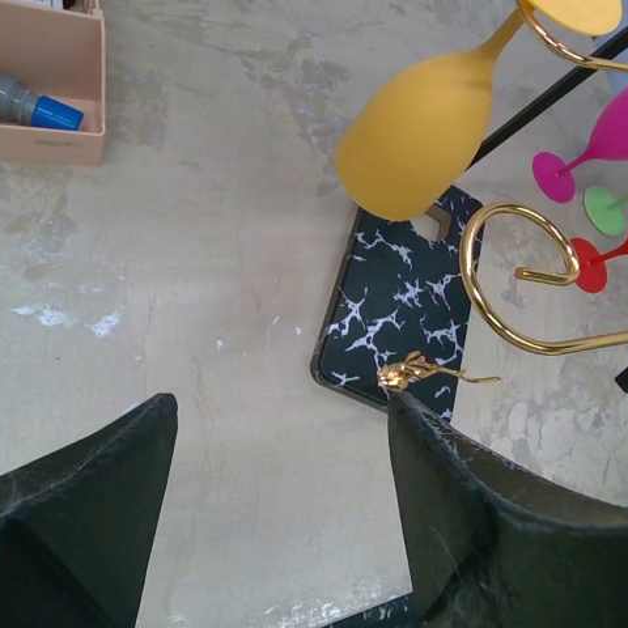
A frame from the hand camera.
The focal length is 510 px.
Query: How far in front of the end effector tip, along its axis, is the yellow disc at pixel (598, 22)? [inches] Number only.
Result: 6.6
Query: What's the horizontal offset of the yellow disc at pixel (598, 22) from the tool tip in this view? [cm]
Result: right by 13.9
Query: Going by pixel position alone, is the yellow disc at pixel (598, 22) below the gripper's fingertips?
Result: no
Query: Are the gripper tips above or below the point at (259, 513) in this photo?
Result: above
